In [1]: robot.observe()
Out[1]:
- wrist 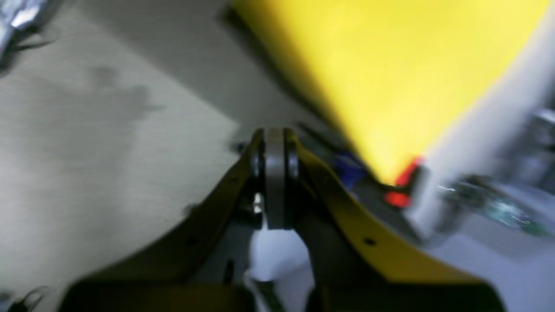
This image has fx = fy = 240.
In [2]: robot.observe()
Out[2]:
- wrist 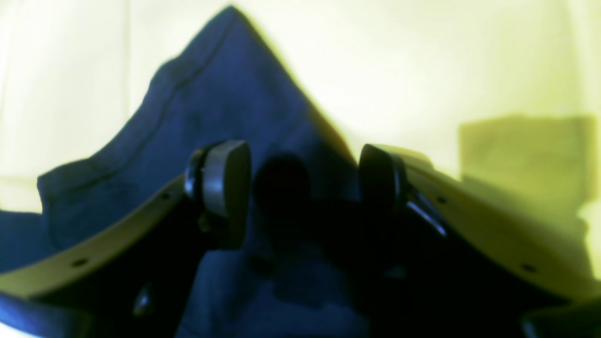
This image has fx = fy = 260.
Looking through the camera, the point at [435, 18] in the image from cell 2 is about 11.2 cm away.
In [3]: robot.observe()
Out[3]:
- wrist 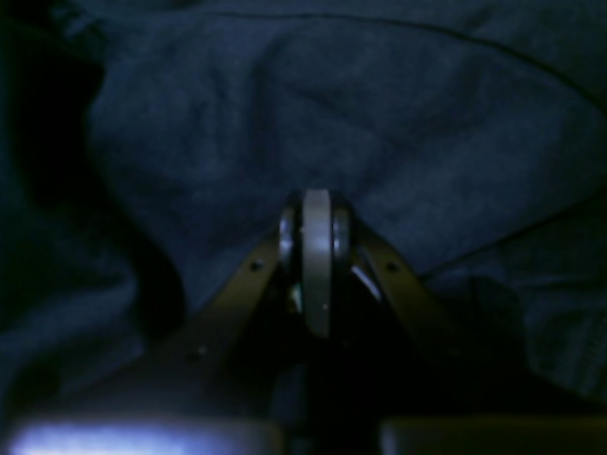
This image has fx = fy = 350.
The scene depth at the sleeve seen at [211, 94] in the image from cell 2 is 15.4 cm.
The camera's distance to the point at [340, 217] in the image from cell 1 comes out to 6.6 cm.
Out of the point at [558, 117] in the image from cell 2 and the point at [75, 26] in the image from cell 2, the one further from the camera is the point at [75, 26] in the image from cell 2.
